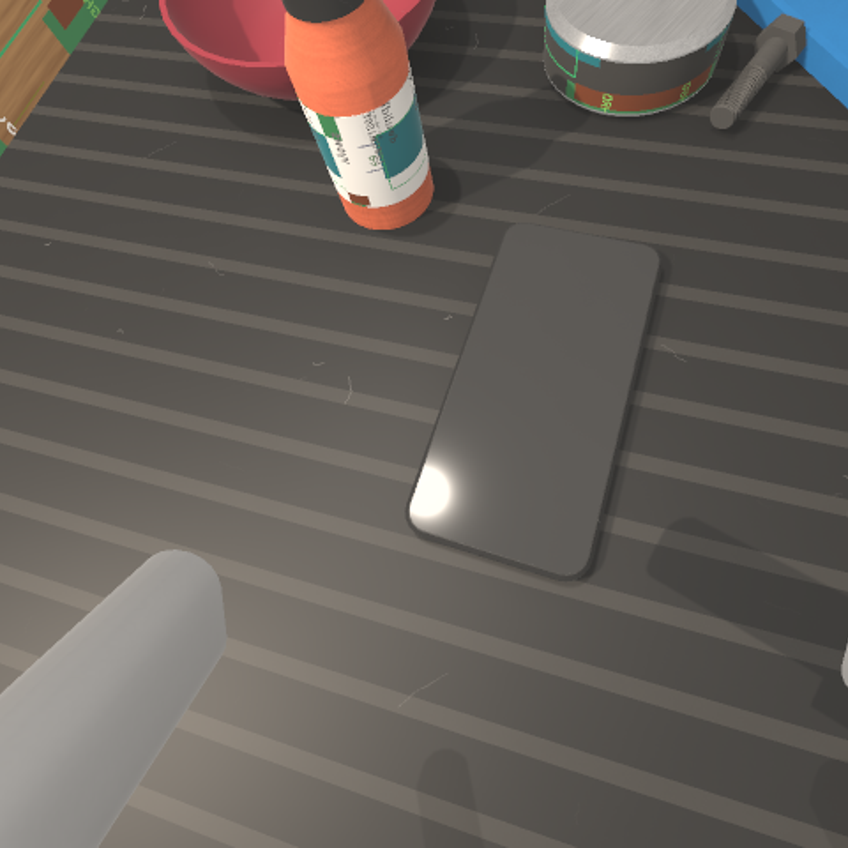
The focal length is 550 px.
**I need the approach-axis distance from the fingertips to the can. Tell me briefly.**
20.5 cm.

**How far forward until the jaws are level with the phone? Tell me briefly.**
It's 13.6 cm.

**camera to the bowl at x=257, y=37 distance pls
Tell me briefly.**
Close to 30.9 cm.

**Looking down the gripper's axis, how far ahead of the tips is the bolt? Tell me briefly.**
Still 22.5 cm.

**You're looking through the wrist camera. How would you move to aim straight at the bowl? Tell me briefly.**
Move 13.3 cm to the left and 17.0 cm up.

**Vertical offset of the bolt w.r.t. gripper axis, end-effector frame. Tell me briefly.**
Approximately 14.2 cm up.

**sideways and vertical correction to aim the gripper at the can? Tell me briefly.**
You'd go 5.8 cm to the right and 13.7 cm up.

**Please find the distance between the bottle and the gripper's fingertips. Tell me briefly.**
19.1 cm.

